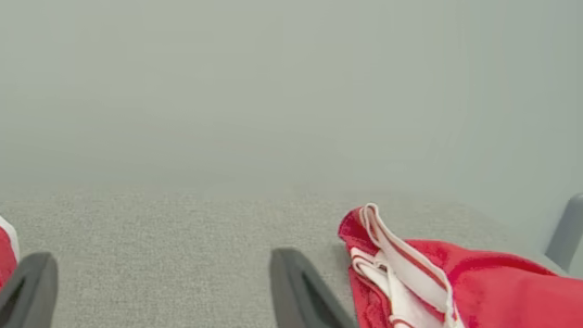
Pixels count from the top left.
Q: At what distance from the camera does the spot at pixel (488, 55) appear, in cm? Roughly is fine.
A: 83 centimetres
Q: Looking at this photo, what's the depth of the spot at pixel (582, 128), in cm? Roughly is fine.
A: 92 centimetres
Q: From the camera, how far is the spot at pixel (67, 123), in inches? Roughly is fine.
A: 28 inches
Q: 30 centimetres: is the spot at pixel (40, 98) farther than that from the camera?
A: Yes
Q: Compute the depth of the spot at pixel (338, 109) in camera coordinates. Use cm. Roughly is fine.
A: 81 centimetres
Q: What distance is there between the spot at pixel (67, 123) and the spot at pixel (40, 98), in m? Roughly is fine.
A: 0.05 metres
